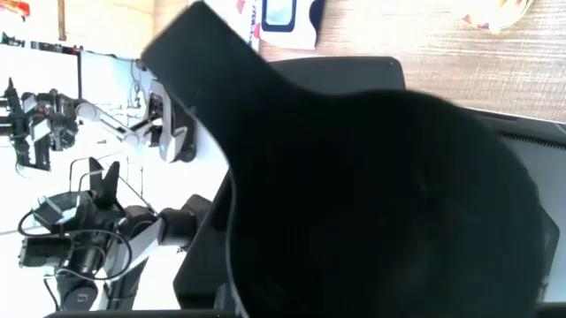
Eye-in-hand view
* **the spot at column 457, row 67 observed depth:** 0.35 m
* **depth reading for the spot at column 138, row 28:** 0.98 m
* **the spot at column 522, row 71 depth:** 0.31 m
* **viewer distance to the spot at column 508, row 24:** 0.30 m
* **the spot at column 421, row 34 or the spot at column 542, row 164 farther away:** the spot at column 542, row 164
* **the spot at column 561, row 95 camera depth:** 0.29 m
